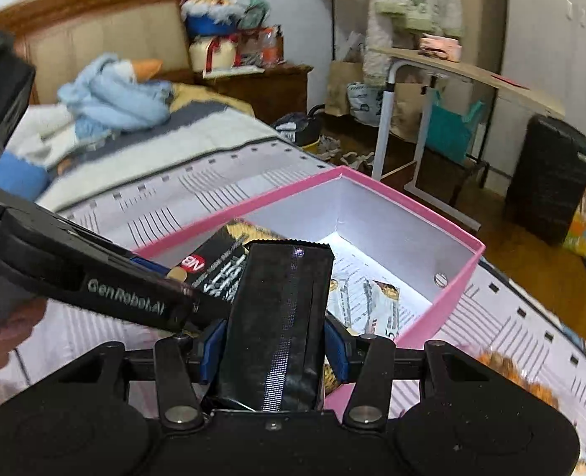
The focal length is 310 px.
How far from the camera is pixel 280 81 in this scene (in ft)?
3.735

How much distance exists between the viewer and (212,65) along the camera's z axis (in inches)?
42.10

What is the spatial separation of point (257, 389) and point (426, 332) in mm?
202

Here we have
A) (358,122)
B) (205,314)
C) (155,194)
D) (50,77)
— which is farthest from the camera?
(358,122)

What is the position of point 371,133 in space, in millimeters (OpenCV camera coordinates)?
(453, -600, 1678)

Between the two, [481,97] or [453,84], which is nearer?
[481,97]

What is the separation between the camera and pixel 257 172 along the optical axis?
1.881 ft

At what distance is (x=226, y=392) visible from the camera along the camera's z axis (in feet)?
0.331

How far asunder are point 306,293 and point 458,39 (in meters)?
1.685

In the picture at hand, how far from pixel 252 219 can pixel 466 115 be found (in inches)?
50.94

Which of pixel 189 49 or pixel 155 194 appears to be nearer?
pixel 155 194

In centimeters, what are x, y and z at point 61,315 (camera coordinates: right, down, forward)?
(-29.0, 9.5, 30.4)

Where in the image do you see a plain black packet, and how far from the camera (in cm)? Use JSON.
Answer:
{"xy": [282, 324], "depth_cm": 12.0}

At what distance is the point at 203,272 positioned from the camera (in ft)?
0.654

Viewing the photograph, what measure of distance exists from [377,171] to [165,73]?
0.876 metres

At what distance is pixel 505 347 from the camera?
284 millimetres

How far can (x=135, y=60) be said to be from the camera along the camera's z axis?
0.922 m

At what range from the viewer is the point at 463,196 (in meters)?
1.346
